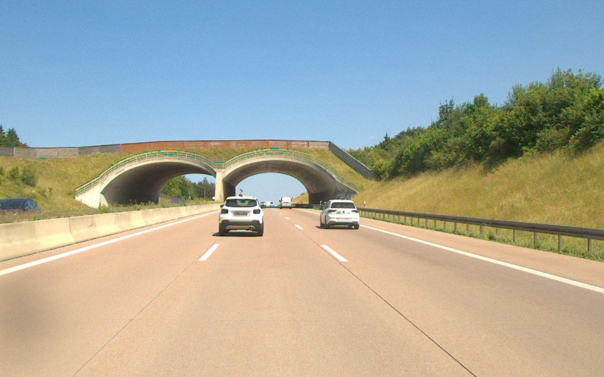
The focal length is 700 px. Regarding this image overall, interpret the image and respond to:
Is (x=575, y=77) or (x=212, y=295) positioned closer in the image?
(x=212, y=295)

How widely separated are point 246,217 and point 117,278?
1285 cm

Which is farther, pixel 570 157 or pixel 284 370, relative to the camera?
pixel 570 157

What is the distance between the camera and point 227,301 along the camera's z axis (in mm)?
10075

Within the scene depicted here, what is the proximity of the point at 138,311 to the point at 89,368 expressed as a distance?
10.1ft

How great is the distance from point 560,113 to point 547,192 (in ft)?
50.5

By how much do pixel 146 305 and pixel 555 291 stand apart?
6.67m

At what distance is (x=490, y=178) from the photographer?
5029 centimetres

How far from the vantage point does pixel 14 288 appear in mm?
11268

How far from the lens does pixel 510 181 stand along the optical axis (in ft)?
149

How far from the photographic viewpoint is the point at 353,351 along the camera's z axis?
690cm

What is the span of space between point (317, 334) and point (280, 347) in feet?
2.71

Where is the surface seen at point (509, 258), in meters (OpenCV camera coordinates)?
(5.36, 1.71, 18.35)

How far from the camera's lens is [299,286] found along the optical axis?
470 inches

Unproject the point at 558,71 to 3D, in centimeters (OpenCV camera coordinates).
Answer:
(2065, -901, 5760)

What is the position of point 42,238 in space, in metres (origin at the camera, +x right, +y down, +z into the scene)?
(-7.28, 1.35, 19.48)

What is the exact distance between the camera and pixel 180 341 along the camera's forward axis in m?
7.29

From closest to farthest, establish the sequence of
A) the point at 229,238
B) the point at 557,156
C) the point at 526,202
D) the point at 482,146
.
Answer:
the point at 229,238, the point at 526,202, the point at 557,156, the point at 482,146

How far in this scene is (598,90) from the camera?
1811 inches

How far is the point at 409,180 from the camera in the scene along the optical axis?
79.9 meters

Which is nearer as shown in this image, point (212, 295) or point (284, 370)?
point (284, 370)

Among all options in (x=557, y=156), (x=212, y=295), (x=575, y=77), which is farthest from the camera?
(x=575, y=77)

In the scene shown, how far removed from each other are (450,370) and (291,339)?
1.89 metres
